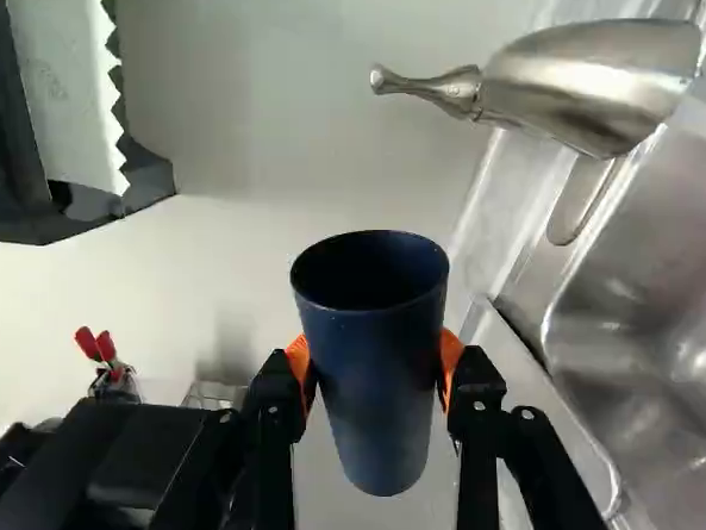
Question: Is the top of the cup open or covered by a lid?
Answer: Open, with no lid

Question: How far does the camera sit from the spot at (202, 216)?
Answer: 46.4 cm

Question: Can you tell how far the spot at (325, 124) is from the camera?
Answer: 40.4 cm

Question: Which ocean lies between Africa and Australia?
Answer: The Indian Ocean lies between Africa and Australia.

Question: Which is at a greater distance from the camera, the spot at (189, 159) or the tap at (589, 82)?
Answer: the spot at (189, 159)

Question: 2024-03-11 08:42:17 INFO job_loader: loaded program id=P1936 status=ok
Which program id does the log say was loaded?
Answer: P1936

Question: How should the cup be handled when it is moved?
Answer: Hold it gently but firmly by its sides, so it neither slips nor gets squashed.

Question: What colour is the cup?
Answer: The cup is dark blue.

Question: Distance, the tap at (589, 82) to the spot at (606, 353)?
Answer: 36.4 cm

